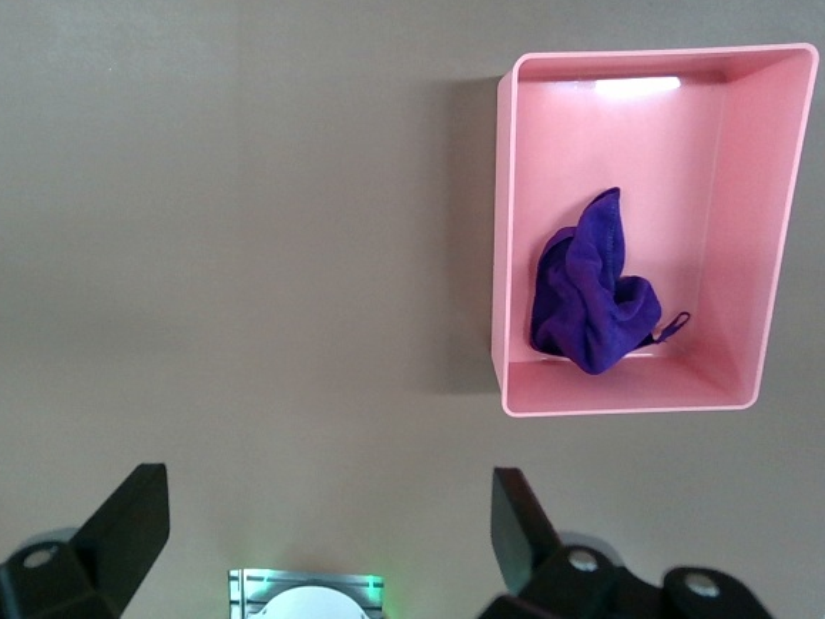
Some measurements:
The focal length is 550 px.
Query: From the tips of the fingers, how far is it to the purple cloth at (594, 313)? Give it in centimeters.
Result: 41
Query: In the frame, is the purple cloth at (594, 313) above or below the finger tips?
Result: above
